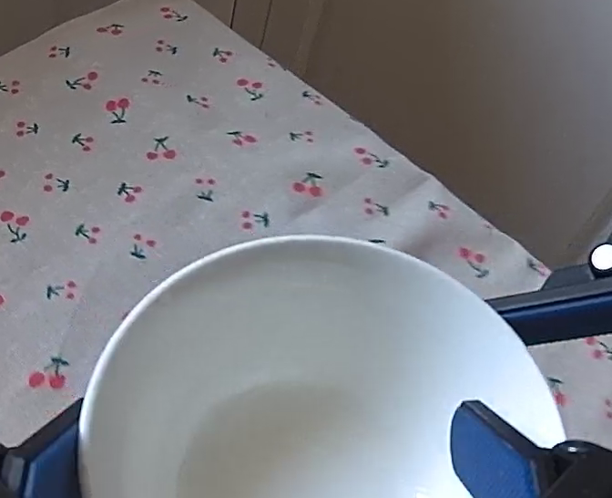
distance from camera to the point at (486, 274): 31.6 centimetres.
depth of the point at (86, 419): 12.3 centimetres.
the point at (13, 60) range from camera: 33.5 centimetres.
farther from viewpoint the point at (339, 8) vs the point at (251, 177): The point at (339, 8).
the point at (145, 431) camera depth: 13.9 centimetres.
the point at (62, 137) depth (from camera): 31.3 centimetres.
